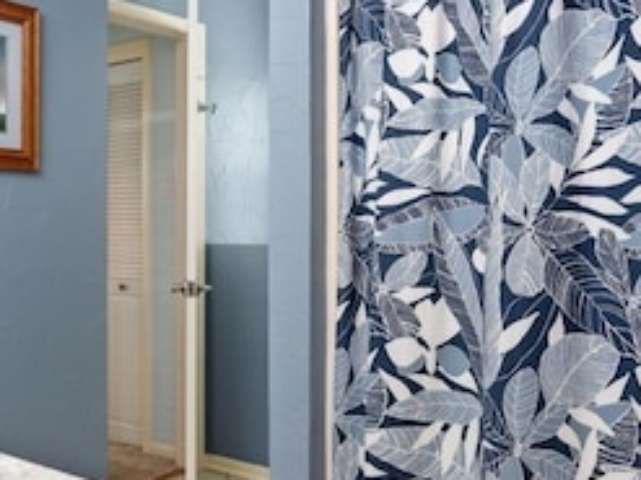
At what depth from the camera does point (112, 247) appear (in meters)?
3.68

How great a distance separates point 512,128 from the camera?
1.55 m

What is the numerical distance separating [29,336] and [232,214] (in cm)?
139

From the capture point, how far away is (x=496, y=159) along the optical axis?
1566 millimetres

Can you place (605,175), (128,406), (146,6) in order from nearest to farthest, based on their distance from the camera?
1. (605,175)
2. (146,6)
3. (128,406)

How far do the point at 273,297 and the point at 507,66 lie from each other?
753 mm

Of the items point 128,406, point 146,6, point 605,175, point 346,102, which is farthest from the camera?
point 128,406

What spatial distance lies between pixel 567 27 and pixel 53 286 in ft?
5.56

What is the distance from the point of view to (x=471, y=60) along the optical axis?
1.62 m

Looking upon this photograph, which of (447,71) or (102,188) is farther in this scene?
(102,188)

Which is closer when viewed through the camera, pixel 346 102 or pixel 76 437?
pixel 346 102

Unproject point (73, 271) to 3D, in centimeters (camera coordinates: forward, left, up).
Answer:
(246, 82, -10)

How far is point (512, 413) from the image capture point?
154cm

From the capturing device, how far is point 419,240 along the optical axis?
5.48 feet

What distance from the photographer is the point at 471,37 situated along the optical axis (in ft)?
5.31

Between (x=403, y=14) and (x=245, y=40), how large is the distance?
6.71ft

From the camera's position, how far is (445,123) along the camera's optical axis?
65.0 inches

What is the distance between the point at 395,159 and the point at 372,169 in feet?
0.21

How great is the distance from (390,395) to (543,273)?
0.44 m

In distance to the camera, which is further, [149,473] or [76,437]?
[149,473]

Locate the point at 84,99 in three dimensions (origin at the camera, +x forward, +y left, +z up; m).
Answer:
(2.50, 0.80, 0.47)

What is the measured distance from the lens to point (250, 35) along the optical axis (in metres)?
3.64

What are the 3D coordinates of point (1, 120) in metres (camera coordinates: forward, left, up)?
(2.22, 0.97, 0.36)
